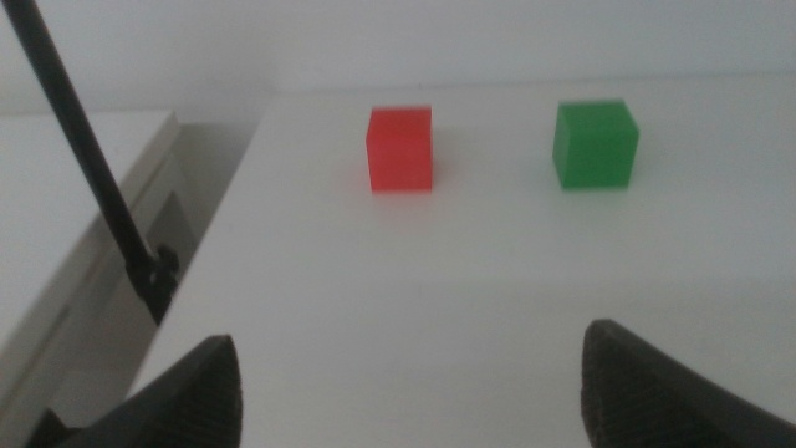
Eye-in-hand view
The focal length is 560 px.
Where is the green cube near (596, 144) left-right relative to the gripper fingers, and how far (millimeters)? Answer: right by 144 mm
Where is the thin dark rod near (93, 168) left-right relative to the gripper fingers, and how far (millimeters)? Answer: left by 229 mm
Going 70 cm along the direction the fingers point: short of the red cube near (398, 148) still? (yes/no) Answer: no
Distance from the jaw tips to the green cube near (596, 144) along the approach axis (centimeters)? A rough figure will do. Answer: 31 cm
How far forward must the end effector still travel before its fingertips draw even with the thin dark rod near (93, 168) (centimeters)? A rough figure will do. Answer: 31 cm
